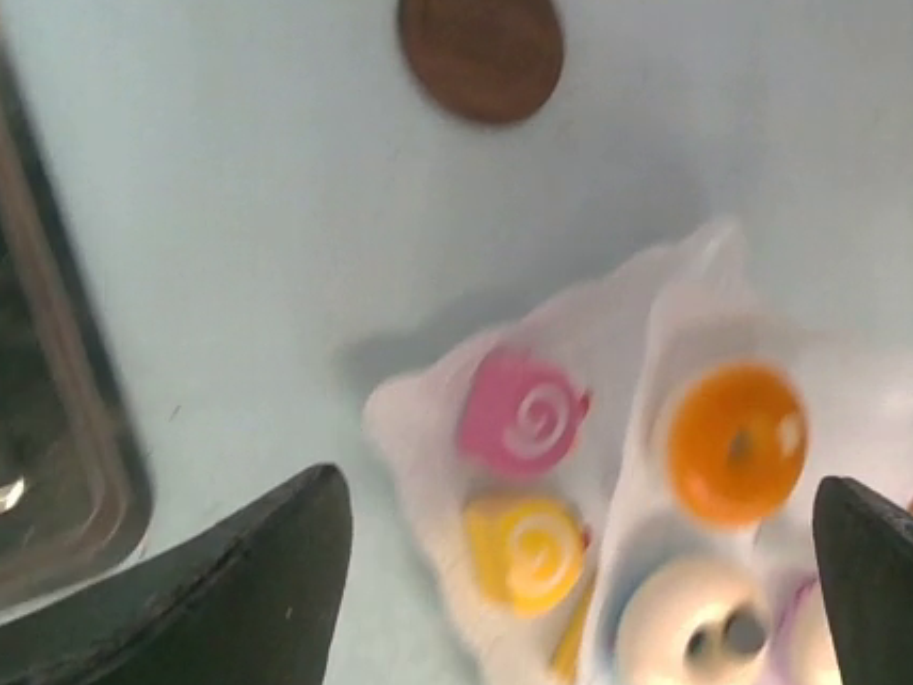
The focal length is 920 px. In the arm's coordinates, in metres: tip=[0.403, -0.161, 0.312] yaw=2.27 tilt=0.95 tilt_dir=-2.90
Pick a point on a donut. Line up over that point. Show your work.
Donut: at (737, 421)
Where the gripper would land: (222, 388)
Offset right in the image ≈ 0.160 m
Offset up in the image ≈ -0.010 m
Image right, in the arm's axes = (cos(yaw), sin(yaw)) = (cos(2.27), sin(2.27)) = (-0.644, 0.765)
Image up, in the arm's axes = (-sin(yaw), cos(yaw)) = (-0.765, -0.644)
Move = offset right * image right + offset up * image up = 0.160 * (-0.644, 0.765) + (-0.010) * (-0.765, -0.644) = (-0.095, 0.129) m
New position = tip + move = (0.403, -0.161) + (-0.095, 0.129) = (0.308, -0.032) m
Distance to move = sqrt((-0.095)^2 + 0.129^2) = 0.160 m
Lined up already (within 0.02 m)? 0.160 >= 0.02, so no
